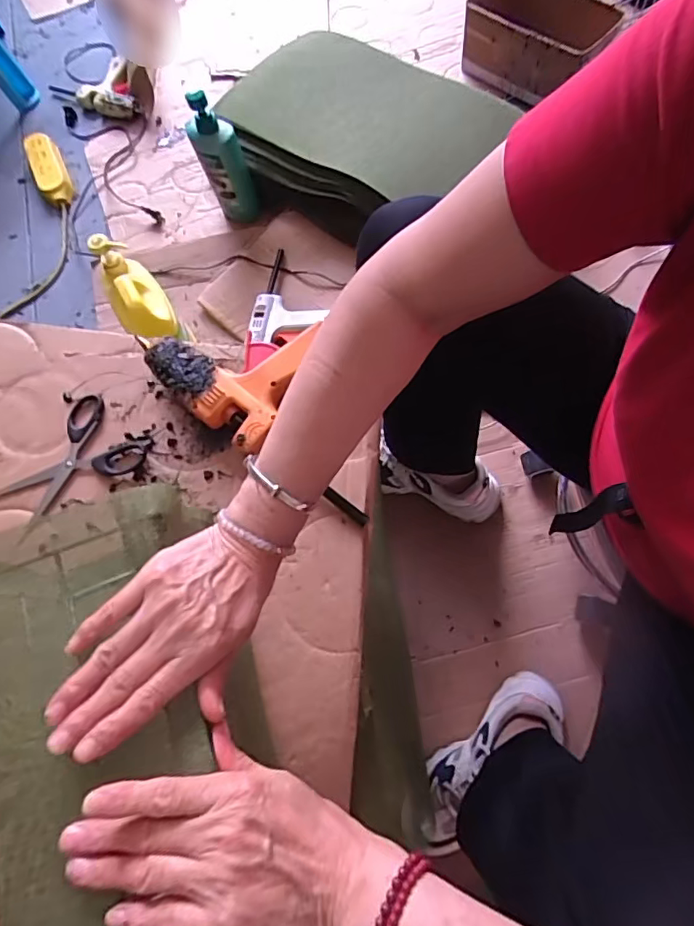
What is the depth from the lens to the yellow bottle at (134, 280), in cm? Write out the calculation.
Opposite edges: (101, 234), (154, 340)
Real size across the view ≈ 17.3 cm
Apparent size = √((154 - 101)² + (340 - 234)²) = 119 px
Focal length ≈ 520 px
Distance from the camera = focal length · real size / apparent size = 520 · 17.3 / 119 = 75.6 cm
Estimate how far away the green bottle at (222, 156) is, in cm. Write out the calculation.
Opposite edges: (192, 91), (253, 222)
Real size across the view ≈ 26.2 cm
Apparent size = √((253 - 192)² + (222 - 91)²) = 145 px
Distance from the camera = focal length · real size / apparent size = 520 · 26.2 / 145 = 94.0 cm
